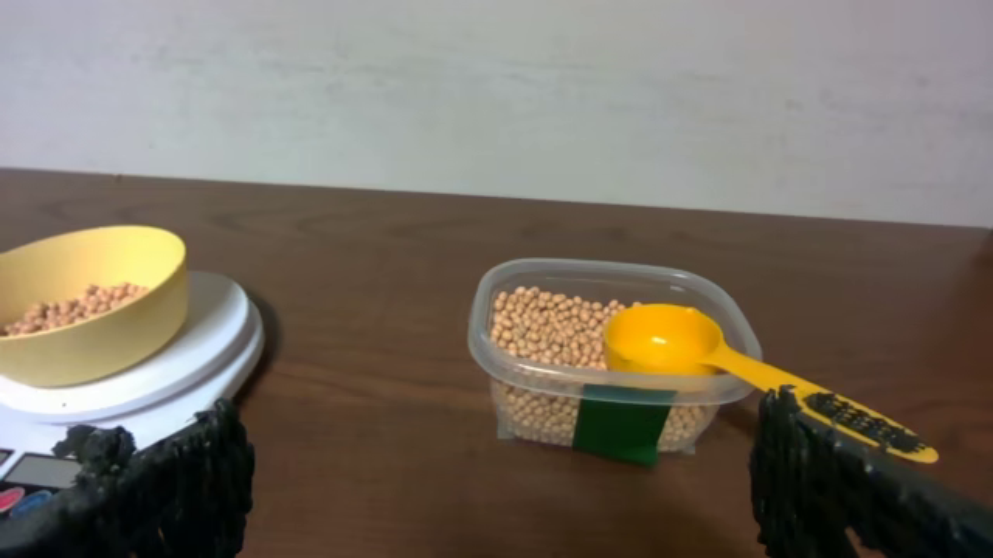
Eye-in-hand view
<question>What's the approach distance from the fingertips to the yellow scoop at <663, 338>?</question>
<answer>0.196 m</answer>
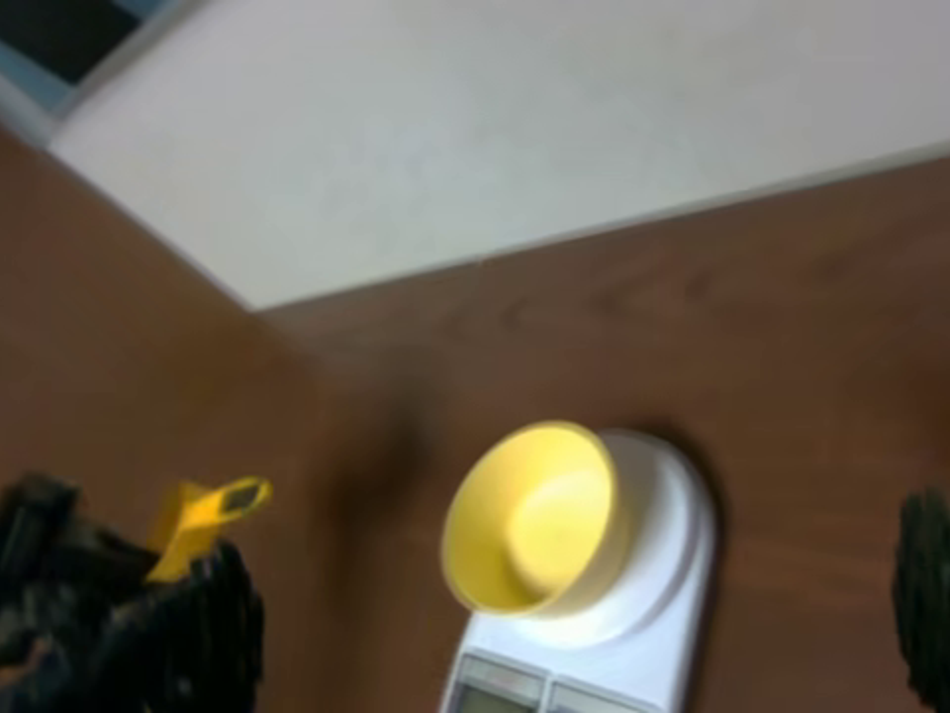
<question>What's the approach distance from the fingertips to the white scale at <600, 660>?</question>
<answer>0.188 m</answer>
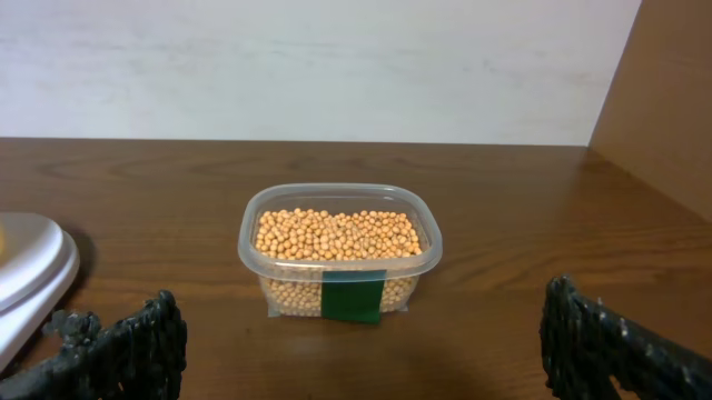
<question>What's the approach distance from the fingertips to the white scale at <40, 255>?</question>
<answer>0.170 m</answer>
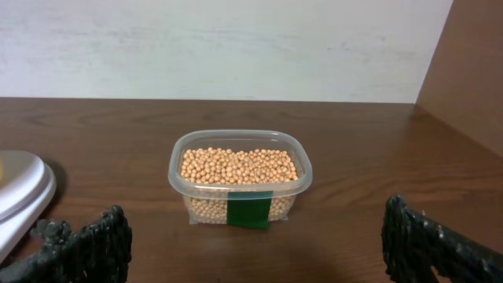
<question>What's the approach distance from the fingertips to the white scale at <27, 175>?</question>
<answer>0.178 m</answer>
